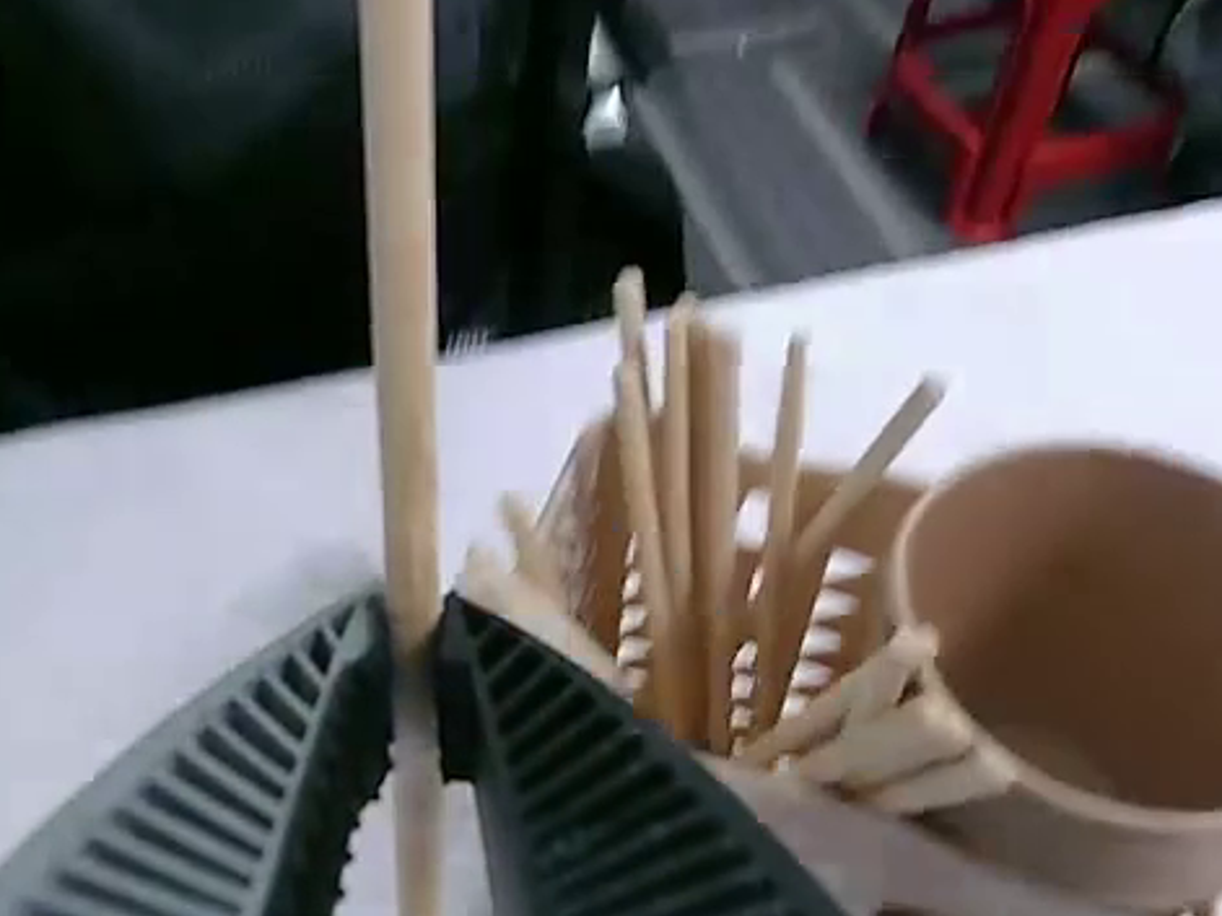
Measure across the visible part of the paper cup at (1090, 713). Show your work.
True size: about 8.0 cm
Opposite edges: (1090, 450), (1090, 896)
Size in pixels = 896 - 450 = 446 px
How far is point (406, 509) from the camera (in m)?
0.123
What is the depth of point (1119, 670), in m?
0.240
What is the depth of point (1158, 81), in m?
1.725
